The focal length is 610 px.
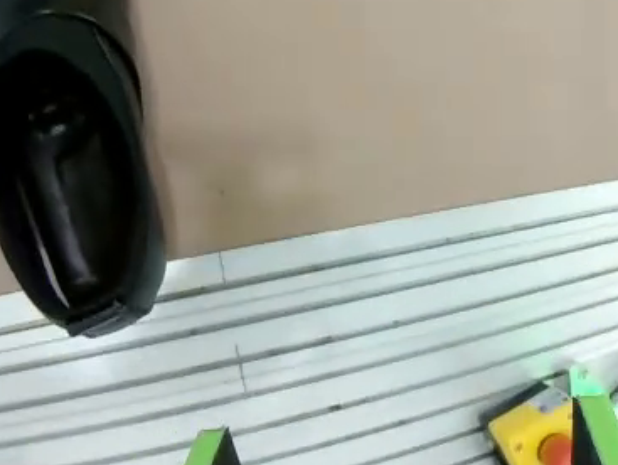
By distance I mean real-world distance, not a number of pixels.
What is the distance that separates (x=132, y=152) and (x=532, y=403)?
428mm

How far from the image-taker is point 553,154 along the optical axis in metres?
0.361

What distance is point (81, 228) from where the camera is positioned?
9.13 inches

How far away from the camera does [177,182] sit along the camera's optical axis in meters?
0.315

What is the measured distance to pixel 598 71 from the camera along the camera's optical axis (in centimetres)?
36.1

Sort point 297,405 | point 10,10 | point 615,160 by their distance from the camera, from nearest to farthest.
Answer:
point 10,10, point 615,160, point 297,405

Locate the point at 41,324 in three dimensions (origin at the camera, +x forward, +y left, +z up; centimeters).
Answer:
(43.9, 20.8, -6.8)

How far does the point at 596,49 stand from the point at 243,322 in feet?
1.068

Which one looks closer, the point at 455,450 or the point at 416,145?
the point at 416,145

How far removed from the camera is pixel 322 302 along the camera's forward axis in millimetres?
482

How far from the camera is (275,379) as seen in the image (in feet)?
1.580

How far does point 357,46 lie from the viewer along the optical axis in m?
0.326

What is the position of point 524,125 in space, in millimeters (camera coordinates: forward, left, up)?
(354, -130, 67)

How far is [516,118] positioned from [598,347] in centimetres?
31.0

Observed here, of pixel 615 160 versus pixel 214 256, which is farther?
pixel 214 256

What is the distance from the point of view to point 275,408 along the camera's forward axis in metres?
0.485

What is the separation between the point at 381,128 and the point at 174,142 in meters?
0.113
